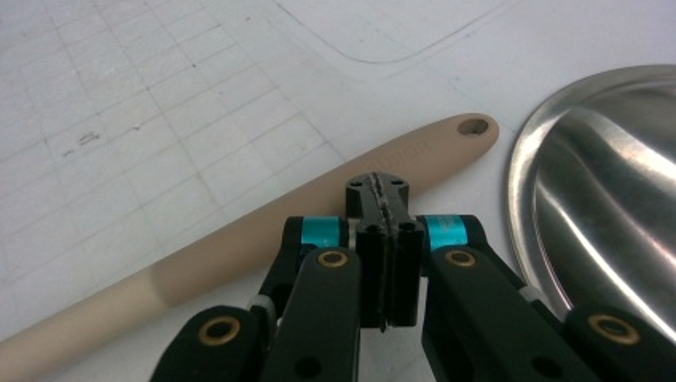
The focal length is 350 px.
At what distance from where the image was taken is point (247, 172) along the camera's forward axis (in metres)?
0.13

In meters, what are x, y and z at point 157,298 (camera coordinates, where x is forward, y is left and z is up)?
(0.098, 0.051, -0.031)

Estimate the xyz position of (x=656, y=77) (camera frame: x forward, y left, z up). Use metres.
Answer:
(0.138, -0.127, 0.045)

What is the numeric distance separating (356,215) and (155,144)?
0.10m

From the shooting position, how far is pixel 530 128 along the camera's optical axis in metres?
0.13

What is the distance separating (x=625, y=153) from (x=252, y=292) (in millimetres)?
133

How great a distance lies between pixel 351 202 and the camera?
8.9 centimetres

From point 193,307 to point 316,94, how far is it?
0.318ft

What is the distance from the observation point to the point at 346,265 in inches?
2.53

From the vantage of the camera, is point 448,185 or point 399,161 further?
point 448,185

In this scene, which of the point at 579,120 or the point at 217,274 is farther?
the point at 579,120

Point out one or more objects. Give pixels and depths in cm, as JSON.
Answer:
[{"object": "spatula handle", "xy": [239, 255], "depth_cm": 9.9}]

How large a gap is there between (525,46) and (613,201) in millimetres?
83

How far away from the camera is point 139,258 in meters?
0.12

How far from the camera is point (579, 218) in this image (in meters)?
0.11

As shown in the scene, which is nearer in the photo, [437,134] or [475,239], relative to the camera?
[475,239]

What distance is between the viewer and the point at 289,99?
5.91 inches

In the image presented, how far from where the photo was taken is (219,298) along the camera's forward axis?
100 mm
